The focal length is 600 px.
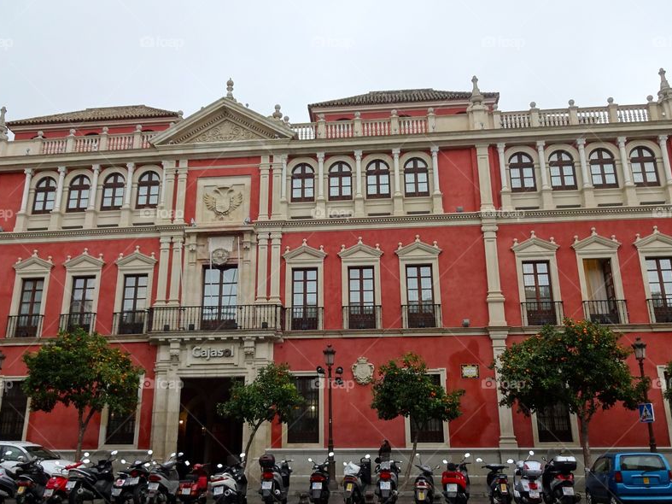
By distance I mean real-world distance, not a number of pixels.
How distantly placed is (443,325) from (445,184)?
5.47 metres

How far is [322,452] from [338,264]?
6619 millimetres

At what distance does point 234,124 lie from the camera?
2417 centimetres

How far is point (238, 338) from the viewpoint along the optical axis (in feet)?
67.9

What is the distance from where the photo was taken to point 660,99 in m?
23.0

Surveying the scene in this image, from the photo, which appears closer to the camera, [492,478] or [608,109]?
[492,478]

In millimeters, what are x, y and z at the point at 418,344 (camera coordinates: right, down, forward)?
(2838, 3183, 20587)

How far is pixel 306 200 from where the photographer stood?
2315 cm

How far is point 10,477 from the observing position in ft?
43.4

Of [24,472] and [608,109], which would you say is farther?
[608,109]

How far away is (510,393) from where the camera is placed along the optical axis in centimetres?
1696

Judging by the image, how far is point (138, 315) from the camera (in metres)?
21.9

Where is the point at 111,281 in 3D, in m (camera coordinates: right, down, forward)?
(-8.54, 1.12, 22.45)

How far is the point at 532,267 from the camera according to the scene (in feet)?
70.3

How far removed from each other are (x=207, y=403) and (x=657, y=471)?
17184 millimetres

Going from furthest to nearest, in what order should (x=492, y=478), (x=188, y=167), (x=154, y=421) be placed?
(x=188, y=167) > (x=154, y=421) > (x=492, y=478)

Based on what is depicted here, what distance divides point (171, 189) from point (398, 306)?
1002 cm

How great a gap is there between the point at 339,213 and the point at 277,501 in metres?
11.9

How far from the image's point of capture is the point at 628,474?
460 inches

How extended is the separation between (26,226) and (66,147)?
144 inches

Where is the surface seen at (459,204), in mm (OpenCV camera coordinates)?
(4600, -1760, 22496)

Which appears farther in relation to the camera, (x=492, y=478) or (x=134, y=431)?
(x=134, y=431)

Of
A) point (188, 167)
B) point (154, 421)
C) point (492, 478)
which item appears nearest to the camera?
point (492, 478)
